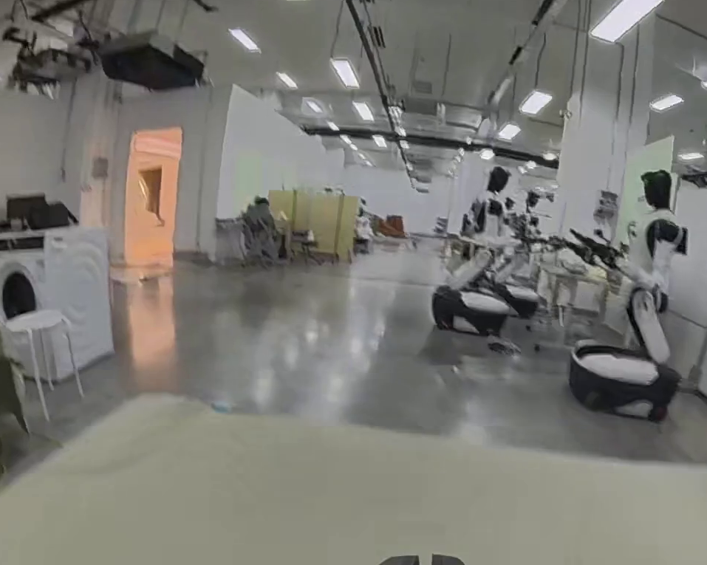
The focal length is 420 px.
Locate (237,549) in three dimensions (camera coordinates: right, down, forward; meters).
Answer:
(-0.182, 0.369, 0.506)

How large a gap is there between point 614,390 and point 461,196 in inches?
224.18

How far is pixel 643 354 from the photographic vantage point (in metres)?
2.228

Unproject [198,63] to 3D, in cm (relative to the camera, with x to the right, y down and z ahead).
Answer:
(-276.4, -390.5, 661.6)

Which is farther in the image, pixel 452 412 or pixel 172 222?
pixel 172 222

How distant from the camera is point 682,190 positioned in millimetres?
3271

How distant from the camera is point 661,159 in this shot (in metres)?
2.914

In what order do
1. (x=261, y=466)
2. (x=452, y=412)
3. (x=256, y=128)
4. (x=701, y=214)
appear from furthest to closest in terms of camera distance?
(x=256, y=128) > (x=701, y=214) > (x=452, y=412) > (x=261, y=466)

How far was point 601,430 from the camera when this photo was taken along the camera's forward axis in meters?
1.937

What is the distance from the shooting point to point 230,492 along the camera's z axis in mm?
641

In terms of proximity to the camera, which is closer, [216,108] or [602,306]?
[602,306]

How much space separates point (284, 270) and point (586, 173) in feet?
15.630

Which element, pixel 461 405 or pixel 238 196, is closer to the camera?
pixel 461 405

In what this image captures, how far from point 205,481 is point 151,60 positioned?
22.500 ft

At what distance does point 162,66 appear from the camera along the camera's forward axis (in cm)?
587.7

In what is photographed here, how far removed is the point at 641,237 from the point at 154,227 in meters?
7.548

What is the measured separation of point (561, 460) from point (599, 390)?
1693 millimetres

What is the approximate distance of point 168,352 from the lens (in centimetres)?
285.0

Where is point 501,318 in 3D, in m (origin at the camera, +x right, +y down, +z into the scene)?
(1.354, 0.304, 3.675)

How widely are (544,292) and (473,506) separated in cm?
487.2

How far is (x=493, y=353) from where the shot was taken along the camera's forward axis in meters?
3.247

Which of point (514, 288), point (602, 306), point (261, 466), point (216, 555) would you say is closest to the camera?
point (216, 555)

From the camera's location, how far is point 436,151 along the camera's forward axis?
25.504 feet
